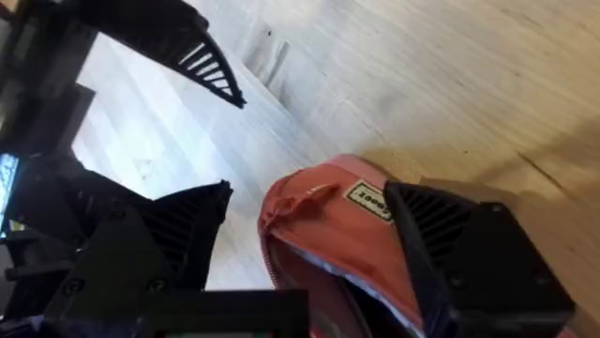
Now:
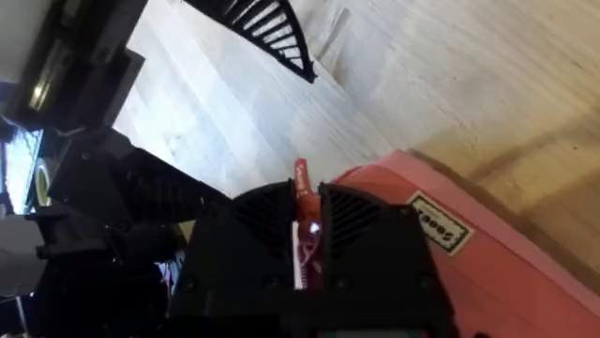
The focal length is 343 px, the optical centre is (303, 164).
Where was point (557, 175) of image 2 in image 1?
[455, 174]
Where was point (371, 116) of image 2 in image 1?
[311, 134]
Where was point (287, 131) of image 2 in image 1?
[243, 152]
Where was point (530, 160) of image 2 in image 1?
[434, 163]
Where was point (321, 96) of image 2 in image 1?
[270, 118]
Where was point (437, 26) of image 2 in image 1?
[357, 56]
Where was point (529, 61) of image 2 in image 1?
[427, 82]
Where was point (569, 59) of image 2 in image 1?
[455, 80]
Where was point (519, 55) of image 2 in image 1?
[420, 78]
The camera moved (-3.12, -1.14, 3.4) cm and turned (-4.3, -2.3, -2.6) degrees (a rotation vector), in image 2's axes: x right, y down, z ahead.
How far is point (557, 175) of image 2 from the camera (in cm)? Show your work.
Same point in image 1: (455, 174)
Lens distortion: small
Without the rotation = (455, 174) rotated by (4.3, 2.3, 2.6) degrees = (472, 156)
Parallax in x = 472 - 557 = -85 px
Pixels from centre = 472 - 303 = 169 px
Depth = (focal length * move right - pixels from centre * move ahead) / parallax = (343 * (-3.12) - 169 * 3.4) / (-85) = (-1070.16 - 574.6) / (-85) = -1644.76 / (-85) = 19.4 cm
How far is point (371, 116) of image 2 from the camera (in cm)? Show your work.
Same point in image 1: (311, 134)
Lens distortion: small
Without the rotation = (311, 134) rotated by (4.3, 2.3, 2.6) degrees = (327, 108)
Parallax in x = 327 - 371 = -44 px
Pixels from centre = 327 - 303 = 24 px
Depth = (focal length * move right - pixels from centre * move ahead) / parallax = (343 * (-3.12) - 24 * 3.4) / (-44) = (-1070.16 - 81.6) / (-44) = -1151.76 / (-44) = 26.2 cm
